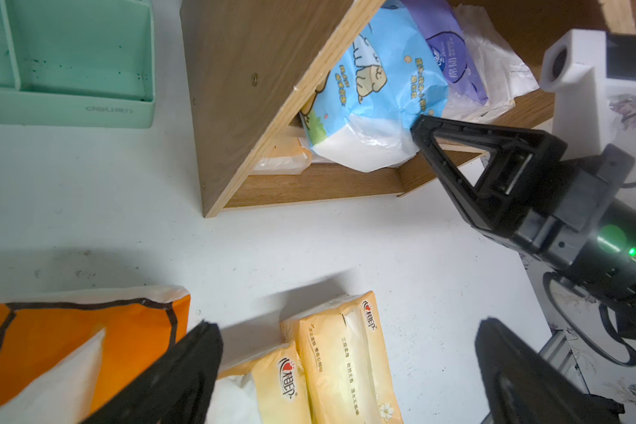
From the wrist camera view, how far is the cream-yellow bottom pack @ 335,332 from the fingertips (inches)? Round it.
Around 7 inches, I'd say.
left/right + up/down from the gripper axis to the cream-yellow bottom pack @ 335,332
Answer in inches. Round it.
Move 1 inch left and 6 inches down.
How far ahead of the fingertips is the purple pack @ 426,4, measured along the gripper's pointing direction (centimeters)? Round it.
21 centimeters ahead.
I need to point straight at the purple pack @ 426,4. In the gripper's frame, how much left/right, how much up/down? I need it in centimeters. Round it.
It's 7 centimeters right and 11 centimeters up.
